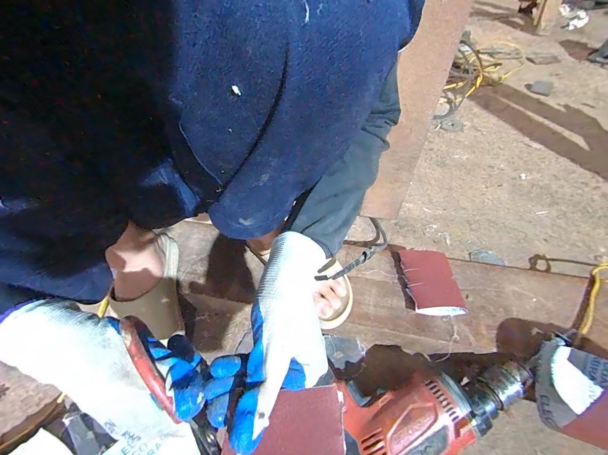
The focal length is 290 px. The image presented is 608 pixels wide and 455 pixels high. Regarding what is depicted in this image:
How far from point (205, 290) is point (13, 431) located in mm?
292

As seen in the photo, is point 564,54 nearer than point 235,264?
No

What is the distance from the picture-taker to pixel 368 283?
448 millimetres

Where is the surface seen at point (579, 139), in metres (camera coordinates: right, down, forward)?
(0.759, -0.244, 0.798)

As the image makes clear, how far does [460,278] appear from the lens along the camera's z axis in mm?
452

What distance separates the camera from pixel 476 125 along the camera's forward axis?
2.824ft

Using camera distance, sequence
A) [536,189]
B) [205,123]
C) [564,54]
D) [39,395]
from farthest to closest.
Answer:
[564,54] → [536,189] → [39,395] → [205,123]

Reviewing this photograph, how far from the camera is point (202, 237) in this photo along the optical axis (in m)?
0.53

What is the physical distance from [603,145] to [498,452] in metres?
0.85

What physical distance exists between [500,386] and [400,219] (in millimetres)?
347

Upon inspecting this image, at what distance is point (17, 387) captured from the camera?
0.42 meters

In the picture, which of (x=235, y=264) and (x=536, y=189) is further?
(x=536, y=189)

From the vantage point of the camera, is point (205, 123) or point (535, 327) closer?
point (205, 123)

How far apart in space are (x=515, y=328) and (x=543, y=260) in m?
0.22

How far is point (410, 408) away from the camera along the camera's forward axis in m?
0.32

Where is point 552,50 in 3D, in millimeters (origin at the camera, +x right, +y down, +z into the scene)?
(1122, -800, 1306)

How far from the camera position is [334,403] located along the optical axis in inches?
7.64

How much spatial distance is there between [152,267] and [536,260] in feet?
2.13

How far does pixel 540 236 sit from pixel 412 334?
393 mm

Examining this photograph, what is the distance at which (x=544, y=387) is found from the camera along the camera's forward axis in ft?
1.15

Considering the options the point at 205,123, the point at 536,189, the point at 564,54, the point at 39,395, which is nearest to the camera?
the point at 205,123

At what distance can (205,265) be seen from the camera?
1.605ft

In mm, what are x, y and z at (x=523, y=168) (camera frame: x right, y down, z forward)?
(544, -147, 717)
